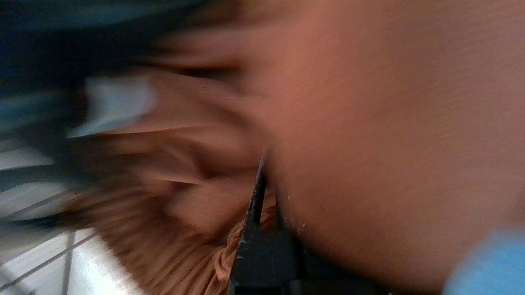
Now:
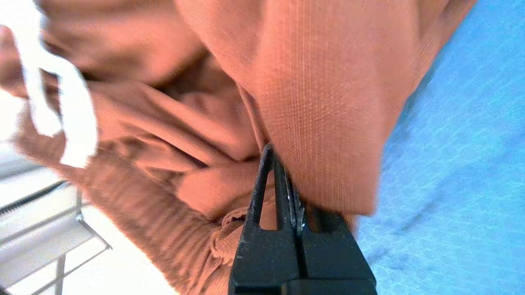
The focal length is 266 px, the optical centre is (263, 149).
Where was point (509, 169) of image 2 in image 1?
out of view
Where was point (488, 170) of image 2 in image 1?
out of view
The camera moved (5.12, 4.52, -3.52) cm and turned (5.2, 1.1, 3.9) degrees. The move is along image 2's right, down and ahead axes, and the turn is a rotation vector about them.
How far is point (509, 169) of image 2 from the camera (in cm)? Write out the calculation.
Same point in image 1: out of view, so can't triangulate
Depth by eye ≈ 12.2 cm
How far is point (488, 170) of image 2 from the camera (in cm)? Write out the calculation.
Same point in image 1: out of view, so can't triangulate
Depth by eye ≈ 12.5 cm
